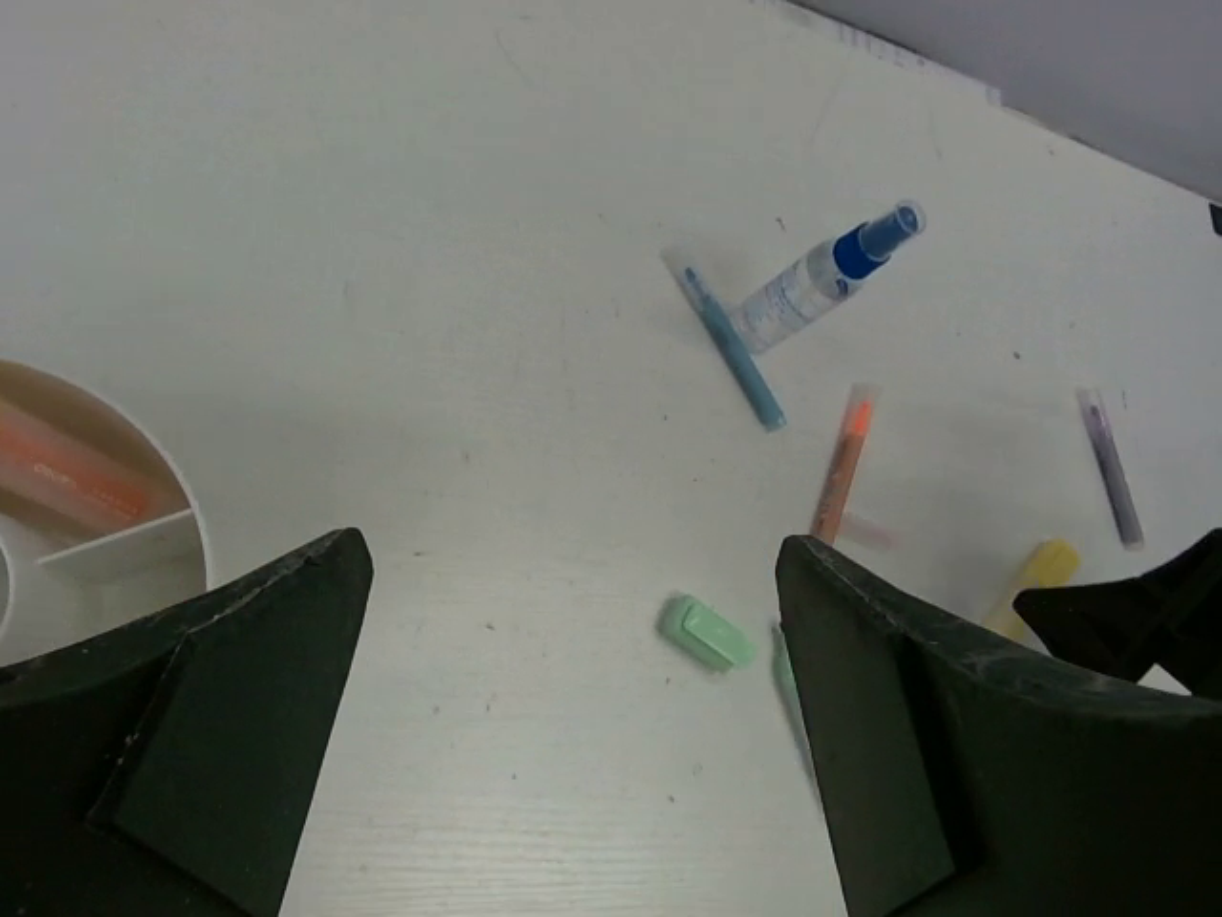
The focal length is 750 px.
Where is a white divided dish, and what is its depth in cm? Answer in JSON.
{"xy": [115, 545], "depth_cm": 22.1}
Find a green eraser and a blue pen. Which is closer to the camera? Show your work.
Green eraser: pixel (705, 635), depth: about 37.0 cm
Blue pen: pixel (732, 346), depth: about 43.0 cm
Comparison: 37.0 < 43.0
Answer: green eraser
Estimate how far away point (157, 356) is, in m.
0.322
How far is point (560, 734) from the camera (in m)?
0.348
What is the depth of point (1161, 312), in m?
0.614
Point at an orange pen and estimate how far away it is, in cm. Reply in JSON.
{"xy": [841, 467], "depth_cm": 44.0}
